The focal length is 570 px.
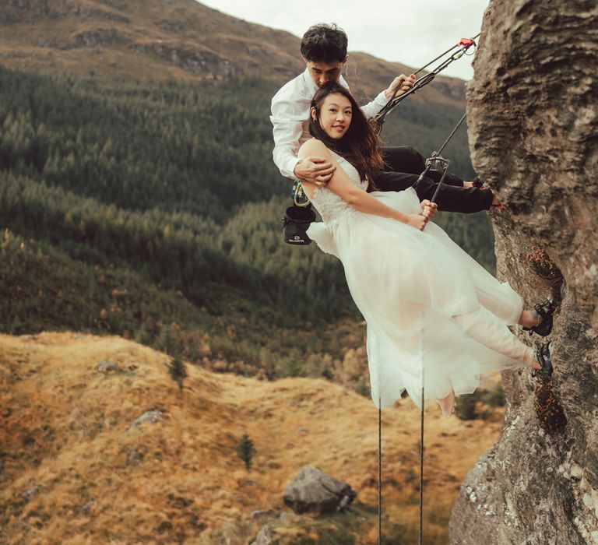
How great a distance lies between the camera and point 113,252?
53.1m

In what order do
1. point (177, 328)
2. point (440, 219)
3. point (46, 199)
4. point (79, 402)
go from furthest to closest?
1. point (440, 219)
2. point (46, 199)
3. point (177, 328)
4. point (79, 402)

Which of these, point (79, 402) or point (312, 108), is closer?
point (312, 108)

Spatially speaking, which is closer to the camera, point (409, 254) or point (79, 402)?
point (409, 254)

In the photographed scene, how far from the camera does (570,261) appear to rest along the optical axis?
363 centimetres

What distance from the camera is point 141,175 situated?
7912 centimetres

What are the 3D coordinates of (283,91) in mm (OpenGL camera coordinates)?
(-124, 1475, -4684)

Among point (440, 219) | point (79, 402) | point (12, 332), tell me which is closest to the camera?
point (79, 402)

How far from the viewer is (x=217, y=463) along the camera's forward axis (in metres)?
14.3

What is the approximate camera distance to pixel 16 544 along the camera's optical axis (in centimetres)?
1212

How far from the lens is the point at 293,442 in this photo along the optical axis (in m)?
16.3

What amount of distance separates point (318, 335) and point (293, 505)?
39.3 m

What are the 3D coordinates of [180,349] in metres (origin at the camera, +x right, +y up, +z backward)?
(-7.68, -5.01, -37.16)

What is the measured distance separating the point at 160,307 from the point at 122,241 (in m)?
12.2

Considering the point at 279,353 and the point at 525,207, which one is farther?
the point at 279,353

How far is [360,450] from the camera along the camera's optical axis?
15.2 metres

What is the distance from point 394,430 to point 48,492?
918 cm

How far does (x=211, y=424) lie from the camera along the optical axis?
635 inches

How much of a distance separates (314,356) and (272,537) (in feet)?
103

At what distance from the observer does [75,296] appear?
4097 centimetres

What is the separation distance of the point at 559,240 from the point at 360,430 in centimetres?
1359

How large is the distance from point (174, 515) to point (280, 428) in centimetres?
528

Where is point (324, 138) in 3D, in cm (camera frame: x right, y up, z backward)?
(19, 100, -431)
